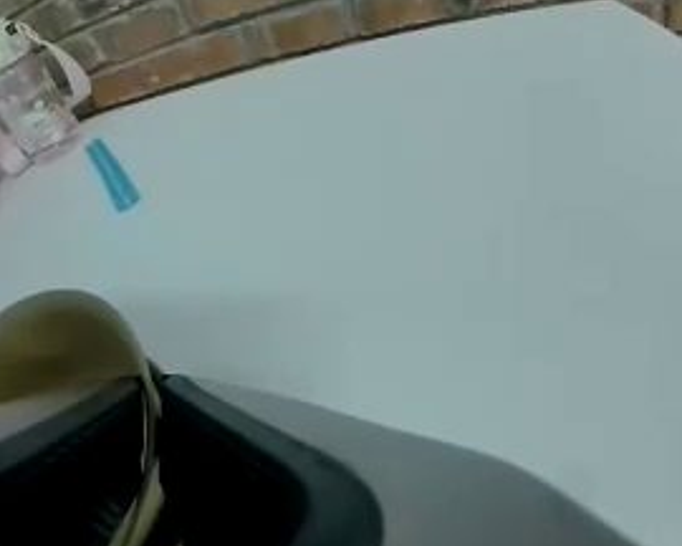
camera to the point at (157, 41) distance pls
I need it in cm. ~36.7 cm
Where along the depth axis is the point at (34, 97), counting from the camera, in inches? ~11.6 in
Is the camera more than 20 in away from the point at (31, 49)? no
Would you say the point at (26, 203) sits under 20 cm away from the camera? no
